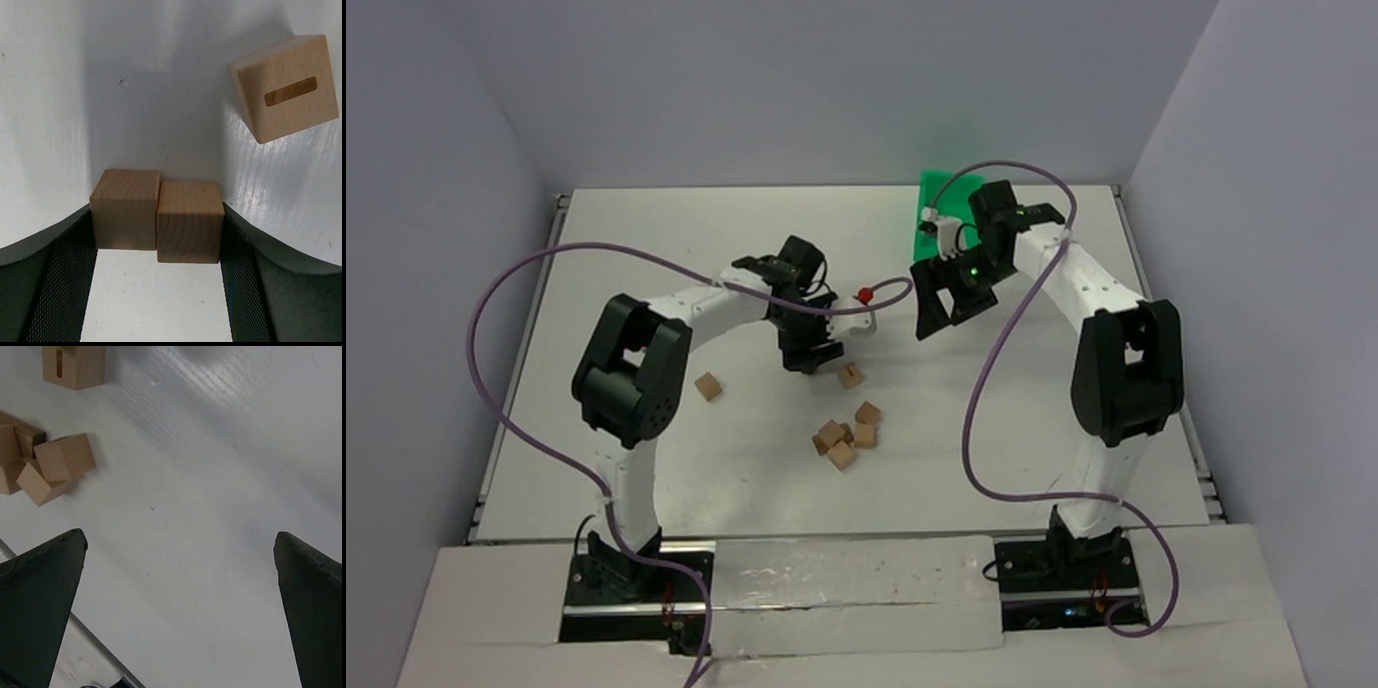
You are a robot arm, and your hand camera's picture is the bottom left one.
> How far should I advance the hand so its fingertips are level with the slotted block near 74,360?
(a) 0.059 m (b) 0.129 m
b
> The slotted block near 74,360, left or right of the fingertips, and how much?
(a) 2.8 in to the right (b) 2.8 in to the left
b
